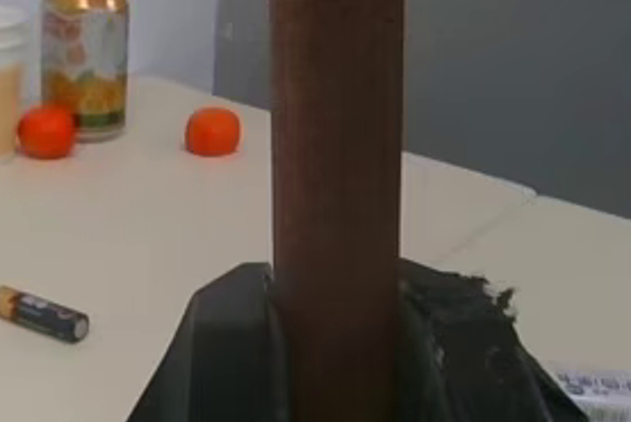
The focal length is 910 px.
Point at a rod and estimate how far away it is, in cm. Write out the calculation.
Position in the image: (338, 69)
Endpoints: (272, 205), (399, 205)
Size in the image = 399 - 272 = 127 px
Physical size: about 1.1 cm
Distance = focal length * physical size / size in the image = 910 * 1.1 / 127 = 7.9 cm
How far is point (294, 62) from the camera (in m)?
0.077
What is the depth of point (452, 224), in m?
0.574
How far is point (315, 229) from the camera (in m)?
0.080
